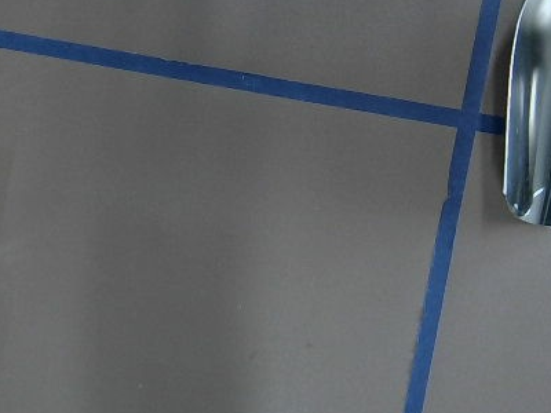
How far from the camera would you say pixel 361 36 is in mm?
347

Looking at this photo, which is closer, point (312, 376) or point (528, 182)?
point (528, 182)

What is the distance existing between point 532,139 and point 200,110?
0.18 metres

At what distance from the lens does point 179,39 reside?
1.145 feet

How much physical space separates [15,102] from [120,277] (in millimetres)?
114

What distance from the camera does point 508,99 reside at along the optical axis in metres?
0.33

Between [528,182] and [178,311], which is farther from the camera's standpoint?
[178,311]

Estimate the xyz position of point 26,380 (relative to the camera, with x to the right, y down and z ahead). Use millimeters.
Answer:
(-140, 98, 359)

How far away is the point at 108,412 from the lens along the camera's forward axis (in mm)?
359

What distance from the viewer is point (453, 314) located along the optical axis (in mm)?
353

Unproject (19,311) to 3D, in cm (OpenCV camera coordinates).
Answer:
(-14.3, 5.9, 35.7)

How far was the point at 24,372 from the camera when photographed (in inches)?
14.11

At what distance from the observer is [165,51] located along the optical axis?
0.35 m

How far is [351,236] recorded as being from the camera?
352mm

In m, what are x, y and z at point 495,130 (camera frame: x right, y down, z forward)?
(0.119, -0.042, 0.348)

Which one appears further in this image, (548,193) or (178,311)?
(178,311)

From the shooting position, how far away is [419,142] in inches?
13.75

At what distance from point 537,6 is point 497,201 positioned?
0.10 m

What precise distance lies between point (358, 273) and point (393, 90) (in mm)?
102

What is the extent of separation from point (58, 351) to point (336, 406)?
158 mm

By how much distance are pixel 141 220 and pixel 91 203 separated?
3.0 cm
